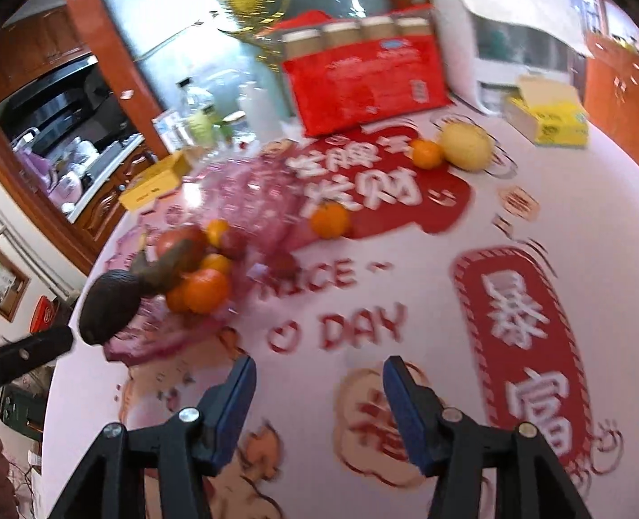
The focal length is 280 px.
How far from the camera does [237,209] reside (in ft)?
1.092

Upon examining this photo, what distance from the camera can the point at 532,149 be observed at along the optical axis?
30.3 centimetres

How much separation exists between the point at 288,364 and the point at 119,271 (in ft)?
0.594

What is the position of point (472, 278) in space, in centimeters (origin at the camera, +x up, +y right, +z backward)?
(-1.3, 13.1, -20.9)

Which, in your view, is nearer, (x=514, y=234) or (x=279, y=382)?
(x=279, y=382)

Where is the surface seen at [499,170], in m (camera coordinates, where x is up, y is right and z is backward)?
(0.122, 0.231, -0.287)

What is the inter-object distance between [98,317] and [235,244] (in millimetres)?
167

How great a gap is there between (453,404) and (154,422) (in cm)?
26.7

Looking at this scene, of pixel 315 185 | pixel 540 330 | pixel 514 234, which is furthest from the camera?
pixel 315 185

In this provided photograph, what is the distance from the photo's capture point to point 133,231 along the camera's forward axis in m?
0.319

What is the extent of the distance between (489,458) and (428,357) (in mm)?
129

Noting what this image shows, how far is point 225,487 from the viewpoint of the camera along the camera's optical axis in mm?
149

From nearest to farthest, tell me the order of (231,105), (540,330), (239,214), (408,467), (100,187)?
1. (408,467)
2. (540,330)
3. (239,214)
4. (231,105)
5. (100,187)

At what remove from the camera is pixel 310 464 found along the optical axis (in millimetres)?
152

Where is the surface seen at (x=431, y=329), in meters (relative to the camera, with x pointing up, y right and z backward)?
(-0.052, 0.086, -0.193)

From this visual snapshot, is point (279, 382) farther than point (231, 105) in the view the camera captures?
No

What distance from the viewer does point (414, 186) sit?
0.304 meters

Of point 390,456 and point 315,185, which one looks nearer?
point 390,456

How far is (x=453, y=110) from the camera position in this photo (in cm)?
42.3

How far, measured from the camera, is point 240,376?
0.095m

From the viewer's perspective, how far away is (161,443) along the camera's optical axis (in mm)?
55

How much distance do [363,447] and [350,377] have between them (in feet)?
0.178

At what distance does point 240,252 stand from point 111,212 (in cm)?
140.7
